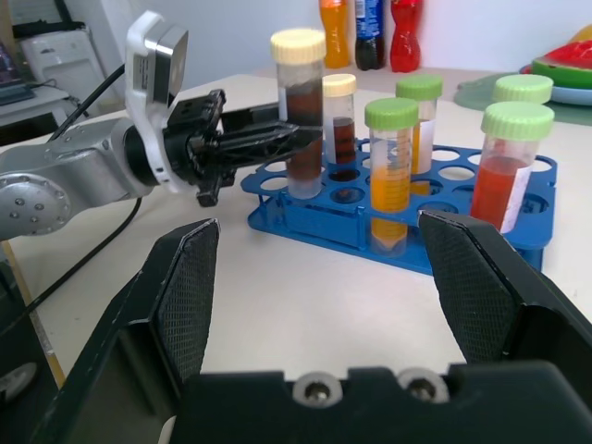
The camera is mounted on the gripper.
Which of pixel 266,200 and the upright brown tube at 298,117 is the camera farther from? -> Pixel 266,200
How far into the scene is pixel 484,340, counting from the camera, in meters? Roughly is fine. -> Approx. 0.07 m
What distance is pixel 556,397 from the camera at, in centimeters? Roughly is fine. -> Approx. 5 cm
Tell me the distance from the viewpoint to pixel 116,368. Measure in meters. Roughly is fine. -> Approx. 0.06 m
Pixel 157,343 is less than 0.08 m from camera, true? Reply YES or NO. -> YES
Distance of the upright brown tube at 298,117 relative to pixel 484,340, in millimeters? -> Approx. 217 mm
